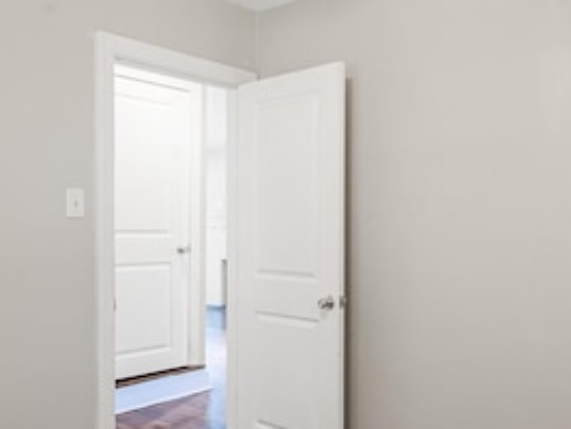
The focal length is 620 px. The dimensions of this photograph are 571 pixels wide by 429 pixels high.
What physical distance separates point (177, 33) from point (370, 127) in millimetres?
1090

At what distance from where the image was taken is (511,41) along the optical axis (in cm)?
255

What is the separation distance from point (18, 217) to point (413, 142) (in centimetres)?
174

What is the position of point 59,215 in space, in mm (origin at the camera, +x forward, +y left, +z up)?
(2814, 951, -3)

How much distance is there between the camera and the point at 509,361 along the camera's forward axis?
8.40ft

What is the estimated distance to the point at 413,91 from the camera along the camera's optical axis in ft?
9.55

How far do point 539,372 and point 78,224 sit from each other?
2076 mm

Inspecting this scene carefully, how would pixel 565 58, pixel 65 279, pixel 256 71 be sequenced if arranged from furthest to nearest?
1. pixel 256 71
2. pixel 65 279
3. pixel 565 58

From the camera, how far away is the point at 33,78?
108 inches

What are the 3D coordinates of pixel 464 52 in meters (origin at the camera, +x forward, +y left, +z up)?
(2.71, -0.81, 0.73)

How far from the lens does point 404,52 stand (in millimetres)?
2946

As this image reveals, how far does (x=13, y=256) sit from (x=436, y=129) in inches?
74.1

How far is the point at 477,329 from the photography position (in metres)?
2.67

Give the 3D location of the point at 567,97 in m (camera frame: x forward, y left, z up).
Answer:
(2.38, -1.14, 0.47)

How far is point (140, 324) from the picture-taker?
195 inches

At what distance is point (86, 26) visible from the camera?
9.54 feet

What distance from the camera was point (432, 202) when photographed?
2.83m

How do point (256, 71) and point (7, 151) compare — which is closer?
point (7, 151)

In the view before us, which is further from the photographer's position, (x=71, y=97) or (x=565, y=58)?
(x=71, y=97)

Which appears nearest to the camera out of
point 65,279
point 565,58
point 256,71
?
point 565,58

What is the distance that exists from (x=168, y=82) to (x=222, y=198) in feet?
13.5

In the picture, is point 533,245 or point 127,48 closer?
point 533,245

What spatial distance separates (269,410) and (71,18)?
212 cm
